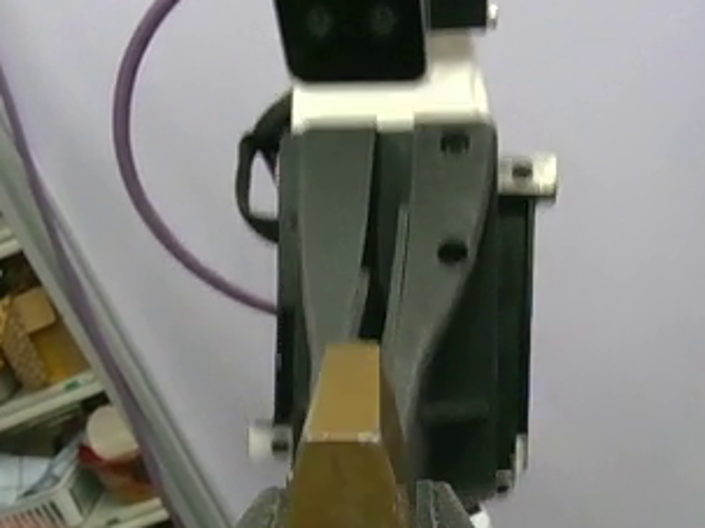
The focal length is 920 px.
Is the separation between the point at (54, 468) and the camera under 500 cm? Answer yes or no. yes
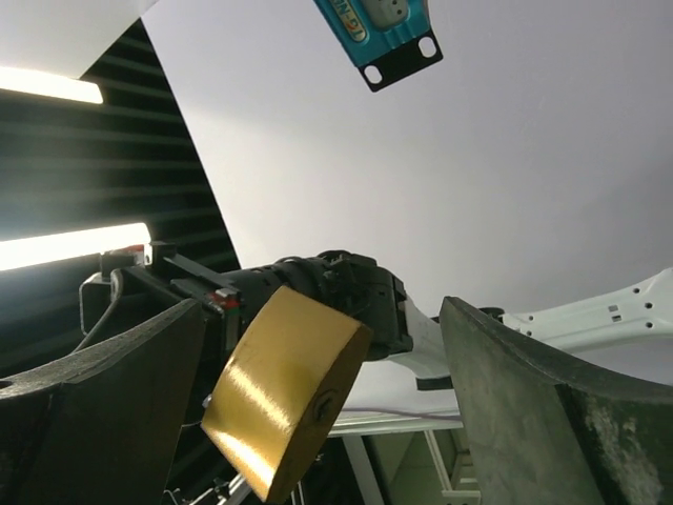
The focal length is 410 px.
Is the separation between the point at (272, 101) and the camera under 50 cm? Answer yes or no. no
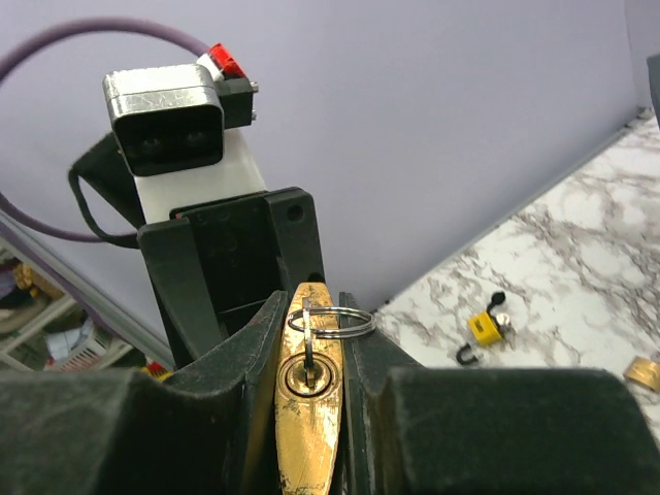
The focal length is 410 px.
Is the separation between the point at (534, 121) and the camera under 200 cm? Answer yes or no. yes
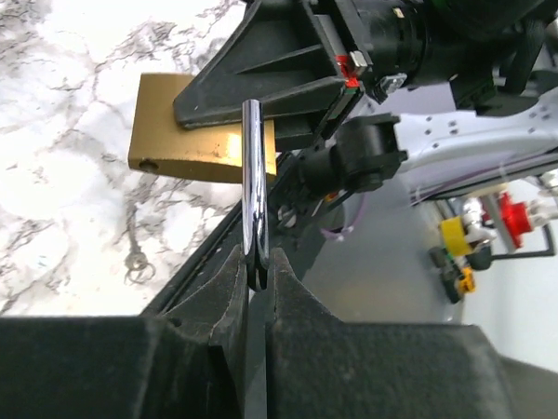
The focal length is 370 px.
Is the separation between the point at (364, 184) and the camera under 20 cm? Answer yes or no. no
